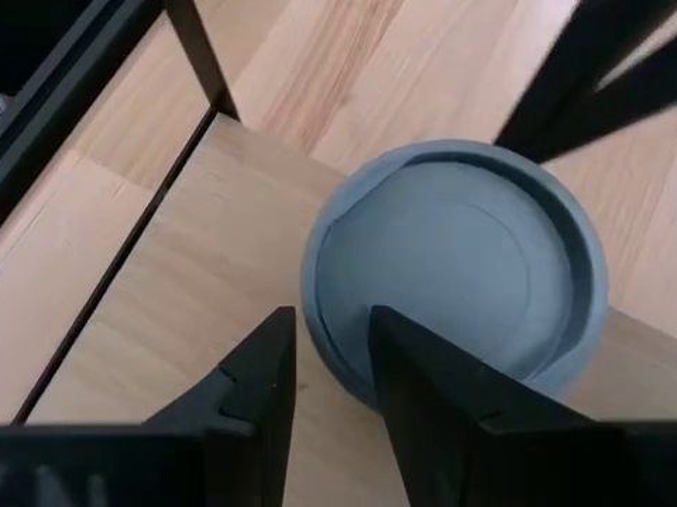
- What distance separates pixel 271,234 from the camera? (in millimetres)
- Roughly 140mm.
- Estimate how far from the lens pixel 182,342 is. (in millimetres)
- About 129mm.
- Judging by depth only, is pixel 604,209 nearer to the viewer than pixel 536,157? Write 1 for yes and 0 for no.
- 0
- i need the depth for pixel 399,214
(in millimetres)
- That's 111mm.
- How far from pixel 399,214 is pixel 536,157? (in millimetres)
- Estimated: 35mm.
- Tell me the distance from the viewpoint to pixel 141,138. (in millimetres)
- Looks like 189mm.
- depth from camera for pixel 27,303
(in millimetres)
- I'd say 168mm.
